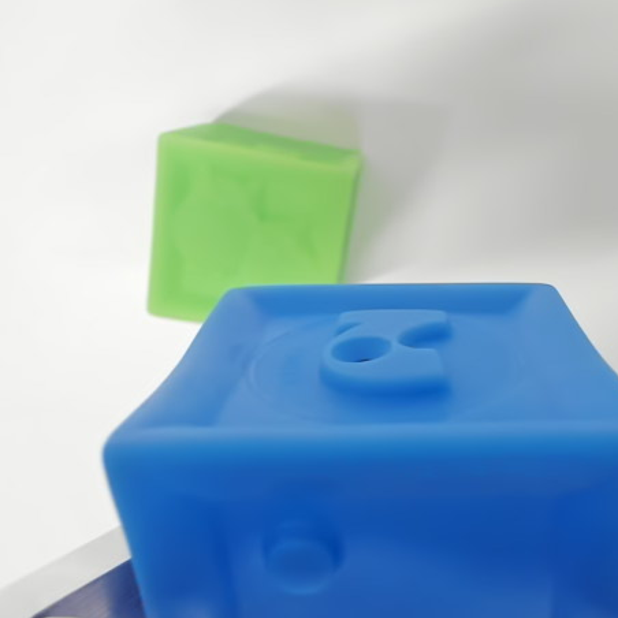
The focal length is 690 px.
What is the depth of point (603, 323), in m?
0.261
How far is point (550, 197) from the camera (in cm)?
24.7
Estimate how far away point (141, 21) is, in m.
0.231
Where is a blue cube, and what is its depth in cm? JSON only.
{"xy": [371, 524], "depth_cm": 7.1}
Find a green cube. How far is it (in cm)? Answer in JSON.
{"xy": [254, 207], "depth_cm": 19.9}
